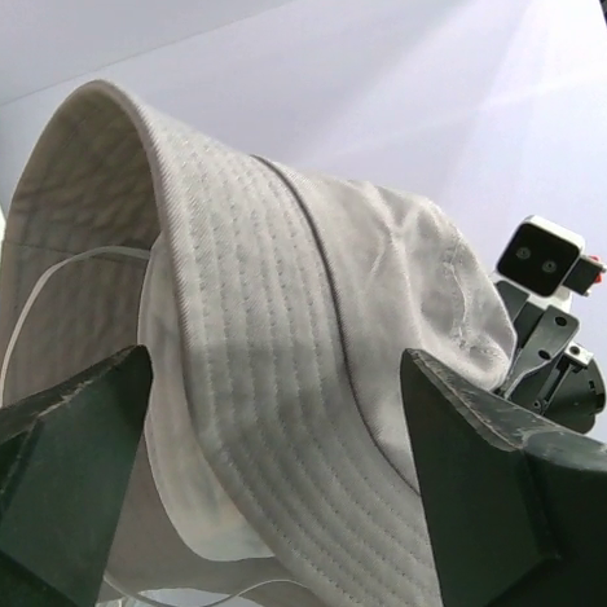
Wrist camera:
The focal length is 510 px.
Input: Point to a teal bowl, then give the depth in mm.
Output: Not found.
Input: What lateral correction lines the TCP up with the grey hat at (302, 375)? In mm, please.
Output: Right: 8 mm.
